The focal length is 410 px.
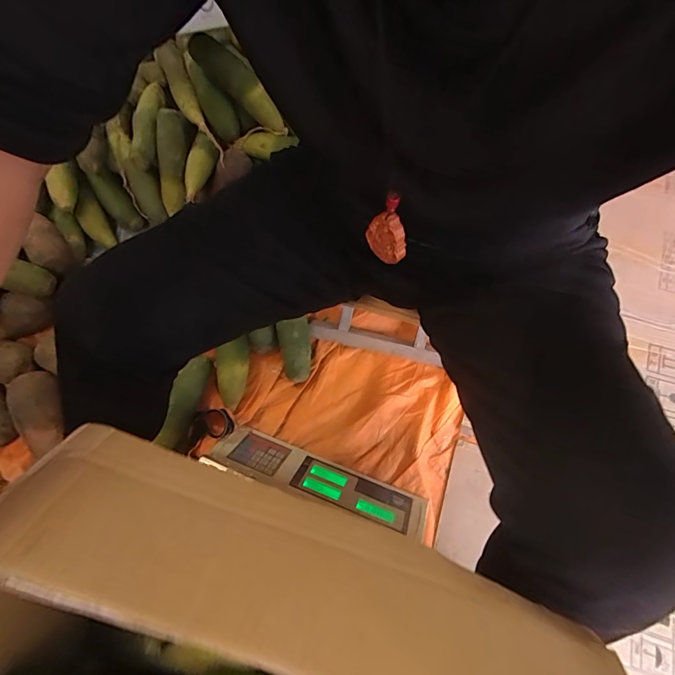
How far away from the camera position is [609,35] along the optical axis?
0.167 meters

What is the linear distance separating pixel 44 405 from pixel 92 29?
0.637 metres

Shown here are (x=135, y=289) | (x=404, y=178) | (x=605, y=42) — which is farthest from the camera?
(x=135, y=289)

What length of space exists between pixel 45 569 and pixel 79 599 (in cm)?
2.3

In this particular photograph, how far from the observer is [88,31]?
21.9 cm

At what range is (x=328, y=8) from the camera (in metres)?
0.202

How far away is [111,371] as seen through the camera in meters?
0.407

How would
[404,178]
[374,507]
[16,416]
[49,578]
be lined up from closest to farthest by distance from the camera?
[49,578]
[404,178]
[374,507]
[16,416]

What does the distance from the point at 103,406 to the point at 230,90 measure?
2.219 ft

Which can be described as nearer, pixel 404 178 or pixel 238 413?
pixel 404 178

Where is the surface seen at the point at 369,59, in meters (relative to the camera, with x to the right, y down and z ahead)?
(0.016, -0.143, 0.211)

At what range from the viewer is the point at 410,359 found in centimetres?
74.6

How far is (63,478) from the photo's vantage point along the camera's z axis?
23.0 cm

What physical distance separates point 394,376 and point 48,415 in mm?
585

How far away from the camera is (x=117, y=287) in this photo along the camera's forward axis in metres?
0.395

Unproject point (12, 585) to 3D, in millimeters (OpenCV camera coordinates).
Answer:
(-147, 113, 185)

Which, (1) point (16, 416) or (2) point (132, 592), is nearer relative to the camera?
(2) point (132, 592)

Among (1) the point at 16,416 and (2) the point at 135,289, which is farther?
(1) the point at 16,416

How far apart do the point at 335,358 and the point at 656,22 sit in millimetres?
626

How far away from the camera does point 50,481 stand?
0.226m

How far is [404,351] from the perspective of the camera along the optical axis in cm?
74.2

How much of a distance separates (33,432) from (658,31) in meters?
0.849

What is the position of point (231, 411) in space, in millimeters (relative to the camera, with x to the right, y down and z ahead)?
(-178, 124, 686)
